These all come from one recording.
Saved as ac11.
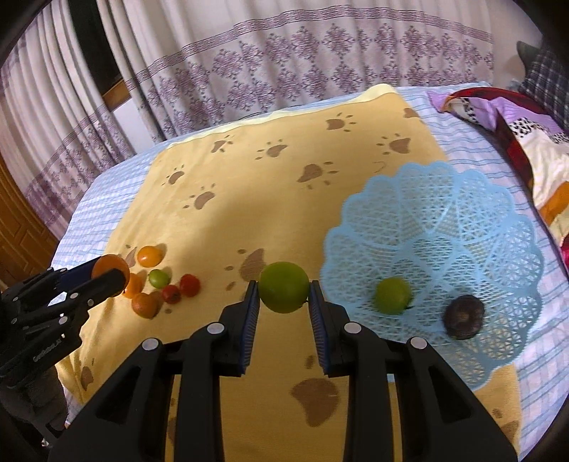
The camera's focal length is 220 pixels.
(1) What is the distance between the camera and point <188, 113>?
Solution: approx. 71.5 centimetres
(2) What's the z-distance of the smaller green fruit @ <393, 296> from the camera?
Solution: approx. 16.1 centimetres
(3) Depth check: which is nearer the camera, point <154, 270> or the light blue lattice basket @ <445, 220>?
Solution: the light blue lattice basket @ <445, 220>
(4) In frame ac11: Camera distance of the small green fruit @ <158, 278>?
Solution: approx. 26.7 centimetres
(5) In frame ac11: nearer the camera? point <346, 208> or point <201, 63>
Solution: point <346, 208>
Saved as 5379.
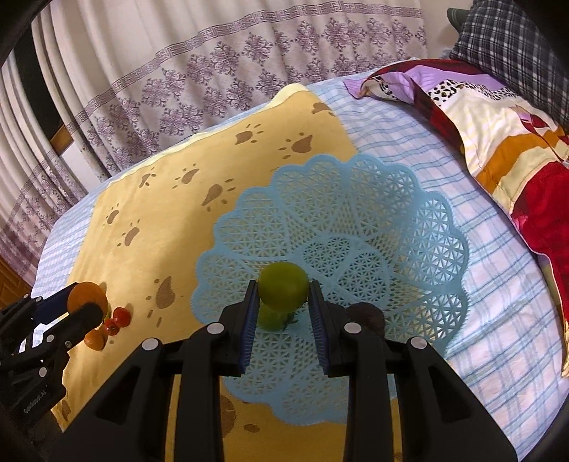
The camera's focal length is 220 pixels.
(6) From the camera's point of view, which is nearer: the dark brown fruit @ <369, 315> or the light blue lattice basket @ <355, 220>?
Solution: the dark brown fruit
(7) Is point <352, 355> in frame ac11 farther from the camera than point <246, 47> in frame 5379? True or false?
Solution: false
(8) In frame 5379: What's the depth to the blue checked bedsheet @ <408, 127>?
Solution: approx. 28.8 centimetres
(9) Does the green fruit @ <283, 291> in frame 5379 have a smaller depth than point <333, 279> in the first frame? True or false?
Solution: true
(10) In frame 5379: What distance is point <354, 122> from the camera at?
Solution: approx. 34.1 centimetres
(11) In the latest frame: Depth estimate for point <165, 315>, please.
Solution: approx. 22.1 centimetres
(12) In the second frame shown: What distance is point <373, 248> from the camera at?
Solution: approx. 18.8 centimetres
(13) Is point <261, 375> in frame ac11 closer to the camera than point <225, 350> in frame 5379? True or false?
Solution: false
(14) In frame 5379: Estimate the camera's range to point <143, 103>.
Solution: approx. 61.7 centimetres
